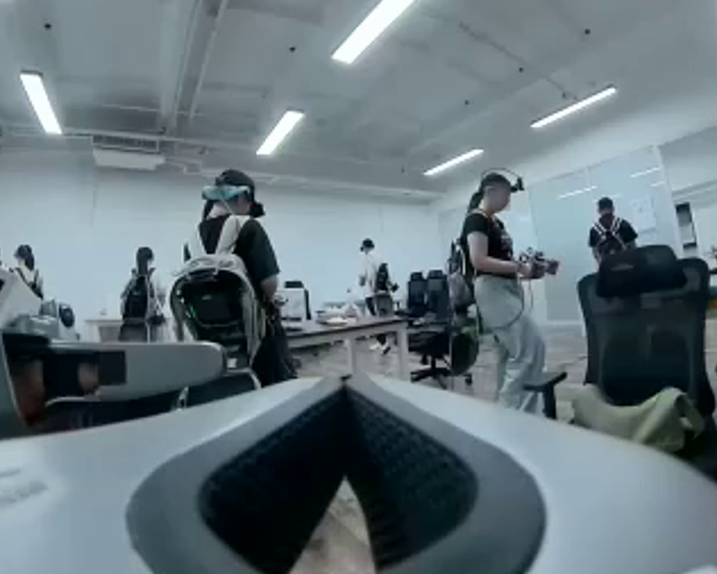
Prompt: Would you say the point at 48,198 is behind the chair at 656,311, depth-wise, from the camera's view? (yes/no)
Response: Yes.

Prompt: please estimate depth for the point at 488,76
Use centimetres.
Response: 407.4 centimetres.

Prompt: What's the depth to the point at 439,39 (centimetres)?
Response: 323.7 centimetres.

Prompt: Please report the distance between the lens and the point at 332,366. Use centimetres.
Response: 419.1 centimetres.

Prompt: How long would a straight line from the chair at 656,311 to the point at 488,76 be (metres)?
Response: 4.375 metres.

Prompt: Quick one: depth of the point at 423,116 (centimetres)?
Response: 515.8 centimetres.

